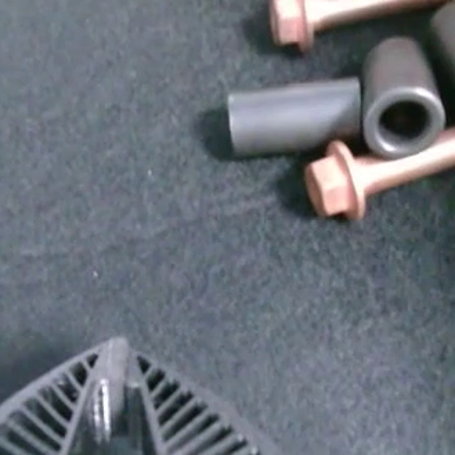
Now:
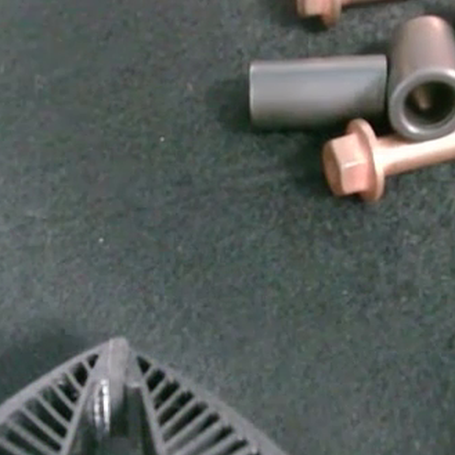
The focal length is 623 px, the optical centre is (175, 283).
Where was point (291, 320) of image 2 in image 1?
[283, 341]
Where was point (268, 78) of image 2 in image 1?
[246, 107]
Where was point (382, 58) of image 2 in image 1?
[355, 81]
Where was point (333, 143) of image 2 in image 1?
[313, 166]
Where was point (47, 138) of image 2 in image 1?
[40, 179]
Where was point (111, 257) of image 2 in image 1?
[106, 290]
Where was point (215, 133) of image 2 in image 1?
[200, 163]
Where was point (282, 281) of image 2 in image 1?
[273, 303]
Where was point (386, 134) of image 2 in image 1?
[364, 154]
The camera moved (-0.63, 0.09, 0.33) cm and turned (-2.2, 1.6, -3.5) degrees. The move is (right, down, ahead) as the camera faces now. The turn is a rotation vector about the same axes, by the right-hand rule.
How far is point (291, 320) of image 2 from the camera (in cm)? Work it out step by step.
Match in image 1: (283, 341)
Lens distortion: small
Corrected for the turn = (283, 341) rotated by (2.2, -1.6, 3.5) degrees = (262, 323)
Parallax in x = 262 - 291 = -29 px
Pixels from centre = 262 - 175 = 87 px
Depth = (focal length · move right - pixels from centre · move ahead) / parallax = (623 · (-0.63) - 87 · 0.33) / (-29) = (-392.49 - 28.71) / (-29) = -421.2 / (-29) = 14.5 cm
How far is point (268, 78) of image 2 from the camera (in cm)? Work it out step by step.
Match in image 1: (246, 107)
Lens distortion: small
Corrected for the turn = (246, 107) rotated by (2.2, -1.6, 3.5) degrees = (241, 86)
Parallax in x = 241 - 268 = -27 px
Pixels from centre = 241 - 175 = 66 px
Depth = (focal length · move right - pixels from centre · move ahead) / parallax = (623 · (-0.63) - 66 · 0.33) / (-27) = (-392.49 - 21.78) / (-27) = -414.27 / (-27) = 15.3 cm
